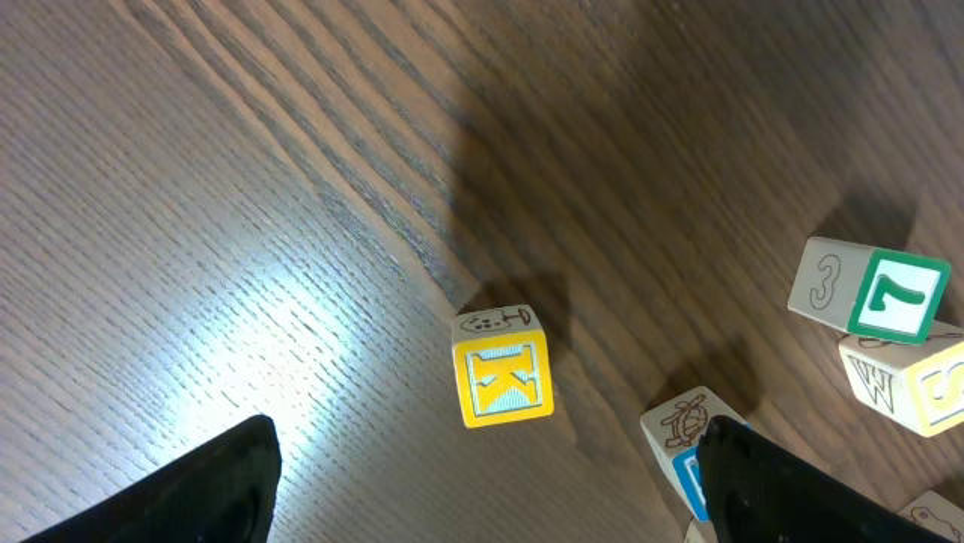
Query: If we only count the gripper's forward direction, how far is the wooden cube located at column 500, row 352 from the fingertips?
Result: Approximately 57 millimetres.
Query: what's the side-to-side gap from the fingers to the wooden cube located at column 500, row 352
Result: Maybe 6 millimetres to the right.
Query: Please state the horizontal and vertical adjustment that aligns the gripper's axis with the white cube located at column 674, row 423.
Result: Move 72 millimetres to the right and 59 millimetres down.
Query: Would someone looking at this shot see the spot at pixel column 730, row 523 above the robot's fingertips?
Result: No.
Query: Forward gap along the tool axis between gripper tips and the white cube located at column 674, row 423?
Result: Roughly 69 millimetres ahead of the tips.
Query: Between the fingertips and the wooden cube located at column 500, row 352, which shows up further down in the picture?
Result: The fingertips are further down in the picture.
